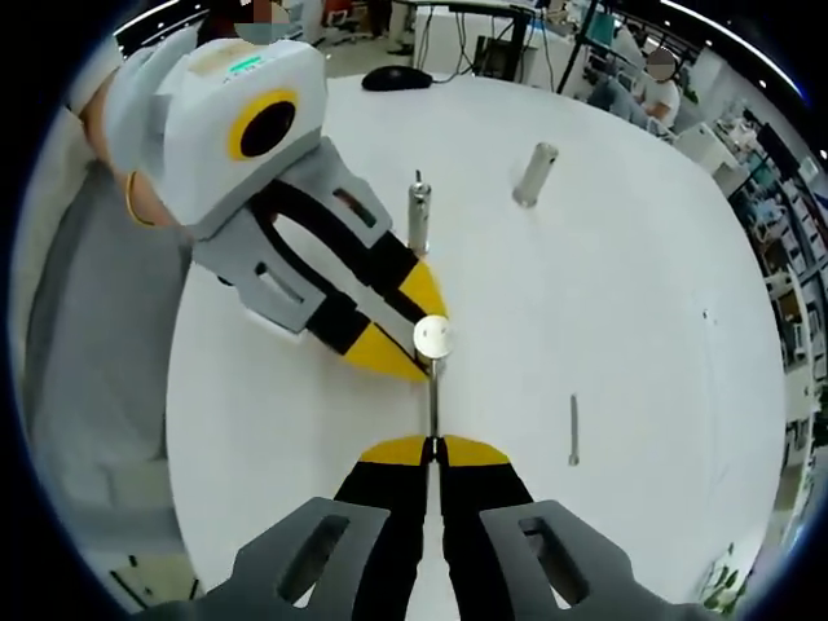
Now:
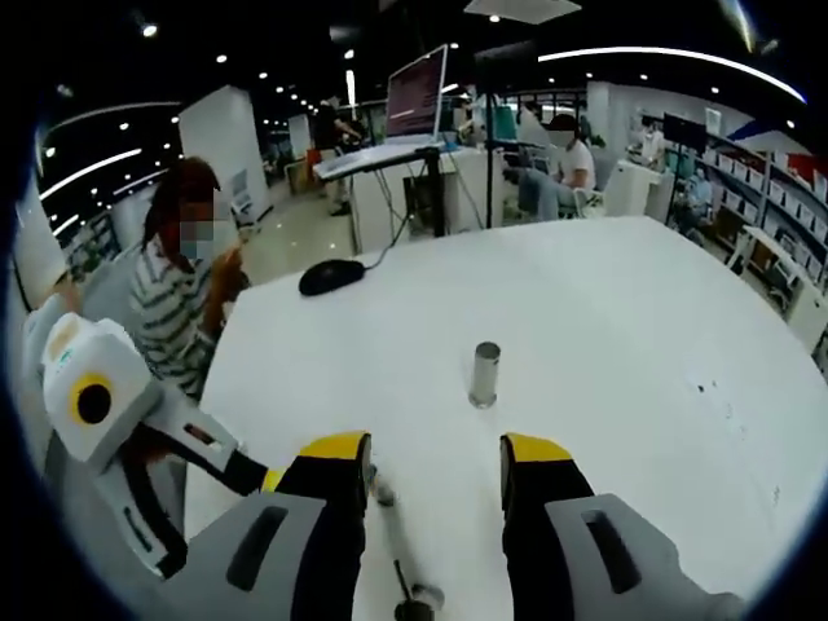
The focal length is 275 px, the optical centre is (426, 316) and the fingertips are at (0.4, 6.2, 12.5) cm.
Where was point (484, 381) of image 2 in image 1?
[534, 176]
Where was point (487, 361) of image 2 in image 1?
[544, 155]
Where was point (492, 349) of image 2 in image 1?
[550, 149]
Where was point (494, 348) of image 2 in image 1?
[553, 150]
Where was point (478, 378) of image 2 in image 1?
[529, 173]
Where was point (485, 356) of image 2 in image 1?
[543, 153]
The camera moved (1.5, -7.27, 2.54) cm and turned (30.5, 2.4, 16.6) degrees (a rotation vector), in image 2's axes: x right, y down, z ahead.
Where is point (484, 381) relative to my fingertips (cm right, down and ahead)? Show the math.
Same point in image 1: (534, 176)
Lens distortion: too large to triangulate
Depth by eye ≈ 21.5 cm
Right of the camera ≈ 4.7 cm
Down from the camera ≈ 5.3 cm
From the fingertips = (right, down, depth) - fingertips = (4.7, 5.3, 21.5) - (0.4, 6.2, 12.5) = (4.3, -0.9, 9.0) cm
Between the fingers? no
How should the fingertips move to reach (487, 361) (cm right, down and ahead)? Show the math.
Same point in image 1: (544, 155)
Lens distortion: too large to triangulate
Depth by eye ≈ 20.0 cm
Right of the camera = (x - centre x) · depth / focal length = (487 - 426) · 20.0 / 275 = 4.4 cm
Down from the camera = (y - centre y) · depth / focal length = (361 - 316) · 20.0 / 275 = 3.3 cm
From the fingertips = (right, down, depth) - fingertips = (4.4, 3.3, 20.0) - (0.4, 6.2, 12.5) = (4.0, -2.9, 7.5) cm
Between the fingers? no
